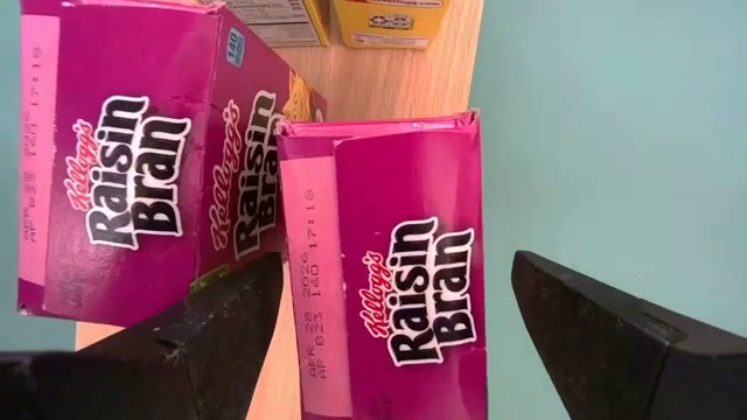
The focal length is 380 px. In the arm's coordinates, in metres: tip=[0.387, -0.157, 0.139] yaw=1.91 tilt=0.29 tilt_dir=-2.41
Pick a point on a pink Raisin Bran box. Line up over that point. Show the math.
Pink Raisin Bran box: at (382, 190)
Where the gripper would land: (410, 275)
Gap right in the picture: about -0.006 m
Gap up in the picture: about 0.025 m
Picture right, in the arm's axes = (cos(yaw), sin(yaw)) = (cos(1.91), sin(1.91)) = (-0.333, 0.943)
Picture up, in the arm's axes = (-sin(yaw), cos(yaw)) = (-0.943, -0.333)
Move = gap right * picture right + gap up * picture up = -0.006 * (-0.333, 0.943) + 0.025 * (-0.943, -0.333) = (-0.022, -0.014) m
Goal = tip + move = (0.387, -0.157) + (-0.022, -0.014) = (0.365, -0.171) m
Distance to move = sqrt((-0.022)^2 + (-0.014)^2) = 0.026 m
Lined up already (within 0.02 m)? 0.026 >= 0.02, so no
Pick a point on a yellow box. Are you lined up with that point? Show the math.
Yellow box: at (382, 23)
Where the gripper would land: (410, 275)
Gap right in the picture: about -0.014 m
Gap up in the picture: about 0.090 m
Picture right, in the arm's axes = (cos(yaw), sin(yaw)) = (cos(1.91), sin(1.91)) = (-0.333, 0.943)
Picture up, in the arm's axes = (-sin(yaw), cos(yaw)) = (-0.943, -0.333)
Move = gap right * picture right + gap up * picture up = -0.014 * (-0.333, 0.943) + 0.090 * (-0.943, -0.333) = (-0.080, -0.043) m
Goal = tip + move = (0.387, -0.157) + (-0.080, -0.043) = (0.307, -0.200) m
Distance to move = sqrt((-0.080)^2 + (-0.043)^2) = 0.091 m
Lined up (within 0.02 m)? 0.091 >= 0.02, so no
